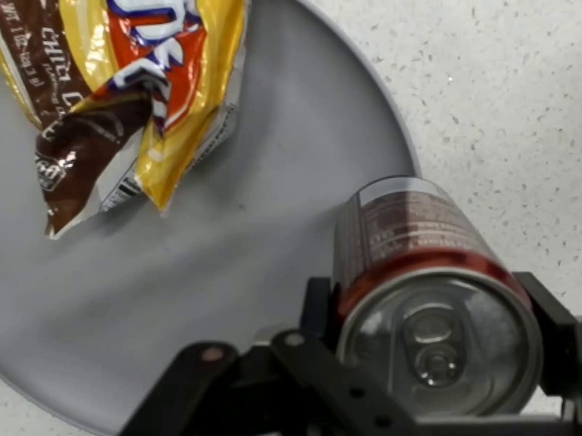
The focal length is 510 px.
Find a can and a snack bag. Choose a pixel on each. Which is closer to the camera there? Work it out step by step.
Can: at (441, 330), depth ≈ 14.2 cm
Snack bag: at (165, 90), depth ≈ 18.7 cm
Comparison: 14.2 < 18.7
Closer: can
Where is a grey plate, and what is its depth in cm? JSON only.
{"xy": [77, 311], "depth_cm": 29.0}
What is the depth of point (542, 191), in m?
0.250
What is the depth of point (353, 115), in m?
0.237
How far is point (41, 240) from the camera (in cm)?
27.6
